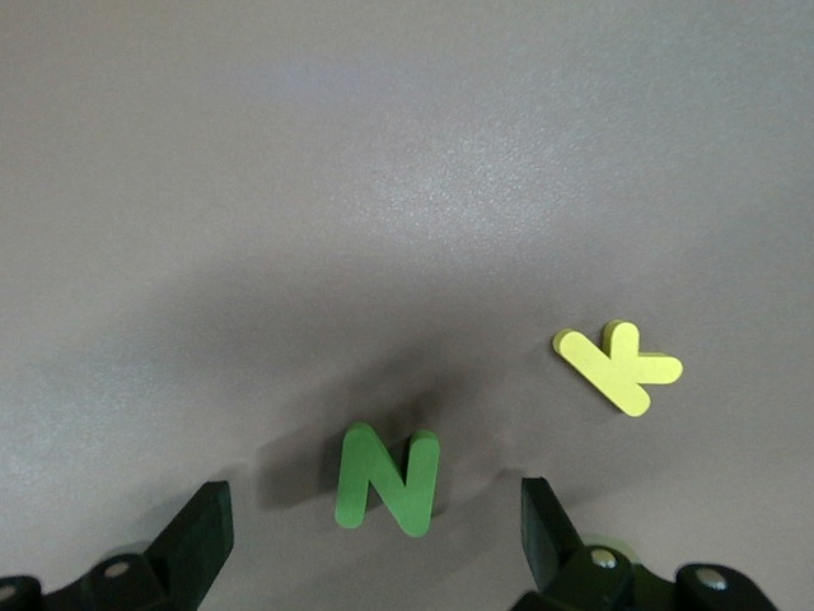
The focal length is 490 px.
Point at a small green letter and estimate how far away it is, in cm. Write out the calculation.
Position in the image: (408, 497)
Endpoints: (340, 473), (435, 485)
Size in pixels = √((435 − 340)² + (485 − 473)²) = 96 px
Real size ≈ 2.9 cm
Depth = focal length × real size / size in pixels = 490 × 2.9 / 96 = 14.8 cm
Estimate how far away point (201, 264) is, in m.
0.15
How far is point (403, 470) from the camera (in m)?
0.15
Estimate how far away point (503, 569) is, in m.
0.16
